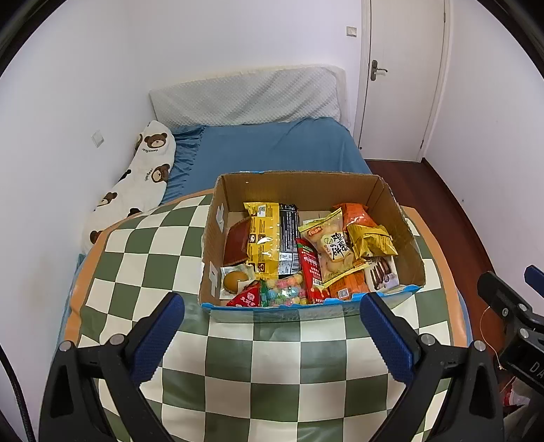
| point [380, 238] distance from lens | 34.8 centimeters |
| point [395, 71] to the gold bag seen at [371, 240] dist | 182.8 centimeters |
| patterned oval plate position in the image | patterned oval plate not found |
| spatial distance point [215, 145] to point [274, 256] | 124.6 centimeters |
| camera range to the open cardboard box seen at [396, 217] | 36.8 centimeters |
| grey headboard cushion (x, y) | [248, 94] |
